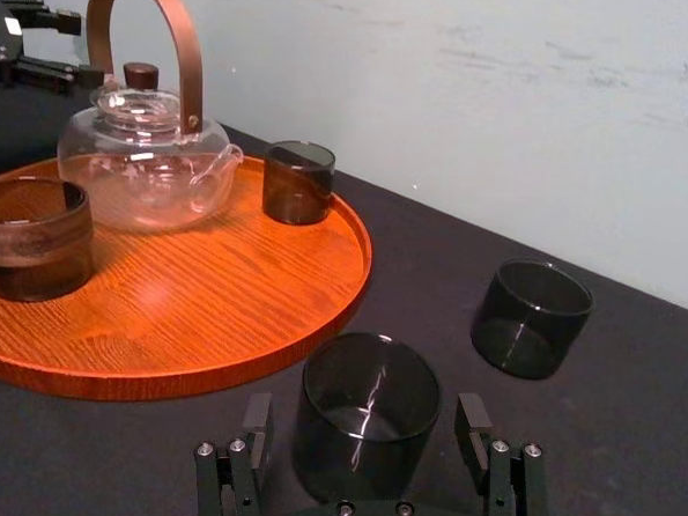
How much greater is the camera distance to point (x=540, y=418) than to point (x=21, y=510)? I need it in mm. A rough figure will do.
86
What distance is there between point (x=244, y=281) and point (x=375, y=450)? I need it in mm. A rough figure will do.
192
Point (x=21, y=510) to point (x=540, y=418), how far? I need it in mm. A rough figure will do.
275
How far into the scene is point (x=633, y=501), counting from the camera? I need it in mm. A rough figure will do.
238
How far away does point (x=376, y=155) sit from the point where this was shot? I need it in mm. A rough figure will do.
550
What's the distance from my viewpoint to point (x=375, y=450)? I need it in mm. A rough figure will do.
187
